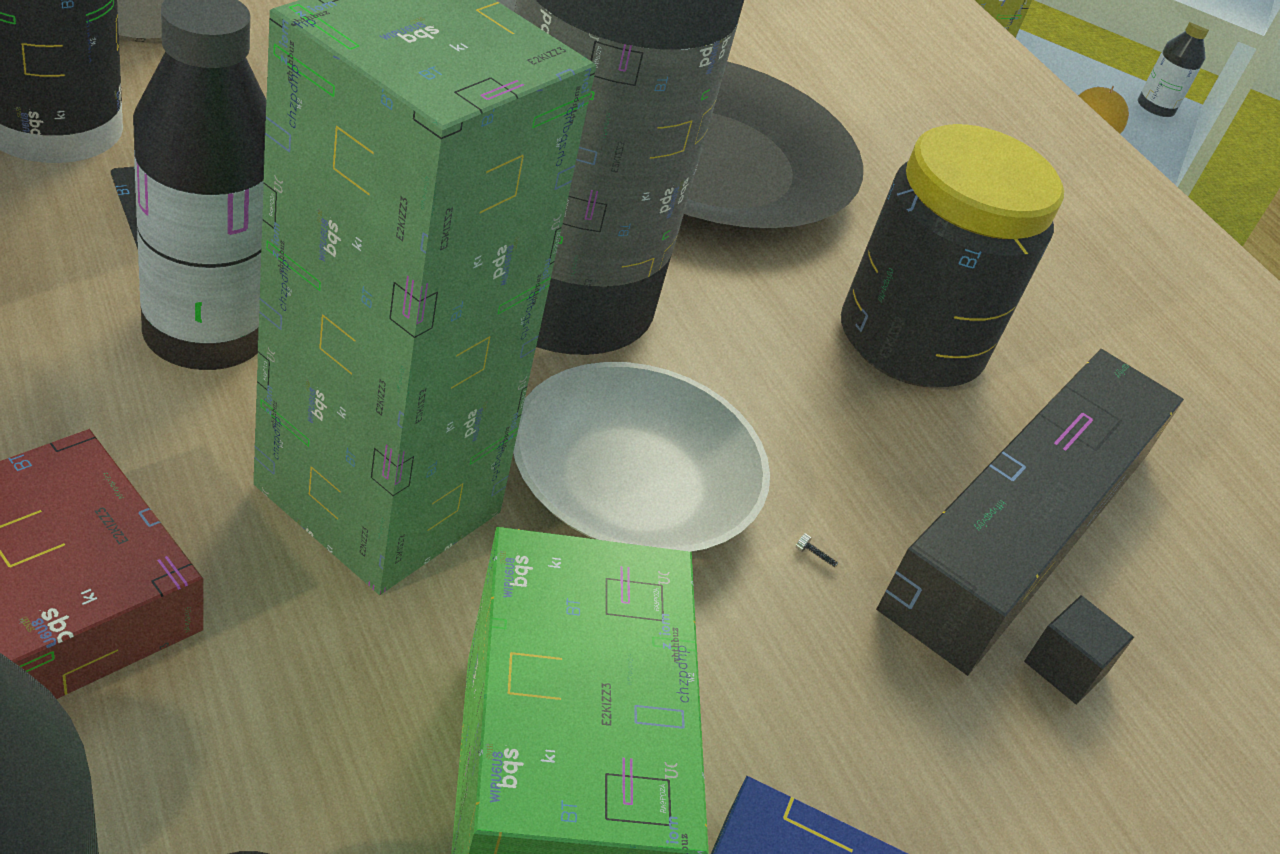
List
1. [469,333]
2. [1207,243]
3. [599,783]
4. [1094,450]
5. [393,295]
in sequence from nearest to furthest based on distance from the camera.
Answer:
[599,783], [393,295], [469,333], [1094,450], [1207,243]

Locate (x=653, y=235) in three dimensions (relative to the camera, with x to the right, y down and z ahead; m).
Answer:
(0.006, -0.081, 0.599)

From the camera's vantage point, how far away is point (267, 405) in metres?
0.504

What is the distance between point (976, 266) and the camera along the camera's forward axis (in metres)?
0.612

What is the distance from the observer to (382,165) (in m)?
0.401

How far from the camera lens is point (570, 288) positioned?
60.5cm

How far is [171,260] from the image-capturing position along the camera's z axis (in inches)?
21.21

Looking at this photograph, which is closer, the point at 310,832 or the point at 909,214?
the point at 310,832

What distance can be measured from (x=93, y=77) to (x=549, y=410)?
0.261 m

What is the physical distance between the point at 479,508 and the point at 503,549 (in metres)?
0.094

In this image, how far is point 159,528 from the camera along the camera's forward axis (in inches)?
18.82

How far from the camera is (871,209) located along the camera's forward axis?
2.523ft

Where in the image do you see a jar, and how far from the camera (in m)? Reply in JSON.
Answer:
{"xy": [951, 255], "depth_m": 0.611}

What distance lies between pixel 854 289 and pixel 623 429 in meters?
0.144

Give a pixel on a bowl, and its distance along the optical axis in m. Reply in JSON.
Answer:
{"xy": [641, 457], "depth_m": 0.589}

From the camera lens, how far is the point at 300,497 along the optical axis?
0.519 meters

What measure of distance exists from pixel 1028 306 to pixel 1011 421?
0.317ft

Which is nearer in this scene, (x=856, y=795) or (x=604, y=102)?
(x=856, y=795)

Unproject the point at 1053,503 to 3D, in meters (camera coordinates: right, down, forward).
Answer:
(0.167, 0.031, 0.570)
